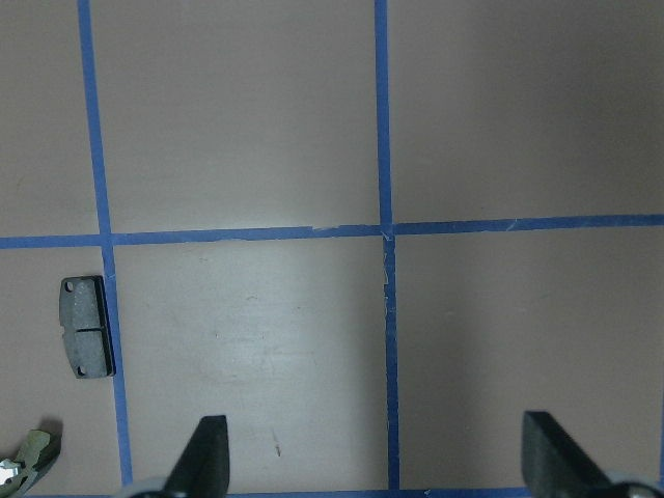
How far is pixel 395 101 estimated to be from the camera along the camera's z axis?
394 mm

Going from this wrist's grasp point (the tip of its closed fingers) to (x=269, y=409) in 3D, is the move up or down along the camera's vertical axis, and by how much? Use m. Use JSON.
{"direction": "down", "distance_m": 0.083}

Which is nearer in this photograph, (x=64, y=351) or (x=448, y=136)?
(x=448, y=136)

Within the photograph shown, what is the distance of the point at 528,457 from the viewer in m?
0.140

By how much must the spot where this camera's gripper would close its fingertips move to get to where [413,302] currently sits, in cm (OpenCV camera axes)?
(5.5, -1.3, 25.3)

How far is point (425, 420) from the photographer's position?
0.425m

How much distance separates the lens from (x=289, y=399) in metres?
0.426

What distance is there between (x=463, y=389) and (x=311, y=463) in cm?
15.0

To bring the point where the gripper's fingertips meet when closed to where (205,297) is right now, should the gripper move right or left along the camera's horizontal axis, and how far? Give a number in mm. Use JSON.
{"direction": "left", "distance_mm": 124}

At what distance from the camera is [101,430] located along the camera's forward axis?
17.03 inches

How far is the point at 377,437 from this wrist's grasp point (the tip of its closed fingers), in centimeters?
29.0

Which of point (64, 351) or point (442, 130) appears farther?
point (64, 351)

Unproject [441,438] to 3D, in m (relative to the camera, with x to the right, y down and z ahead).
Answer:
(0.095, 0.166, 0.427)

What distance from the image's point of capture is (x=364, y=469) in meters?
0.432

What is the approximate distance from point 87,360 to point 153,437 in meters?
0.090

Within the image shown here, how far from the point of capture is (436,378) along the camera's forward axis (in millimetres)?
421

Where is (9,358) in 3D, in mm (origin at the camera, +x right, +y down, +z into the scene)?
(-289, 96, 427)

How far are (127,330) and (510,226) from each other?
0.342 metres

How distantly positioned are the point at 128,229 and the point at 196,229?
0.059 m

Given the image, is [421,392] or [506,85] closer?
[506,85]

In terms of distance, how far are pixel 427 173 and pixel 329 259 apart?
0.110 metres

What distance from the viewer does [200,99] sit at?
39.7cm

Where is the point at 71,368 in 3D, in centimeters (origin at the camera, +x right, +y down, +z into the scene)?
(-23.4, 10.5, 42.7)

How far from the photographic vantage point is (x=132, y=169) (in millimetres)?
405

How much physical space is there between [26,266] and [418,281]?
33.9 cm
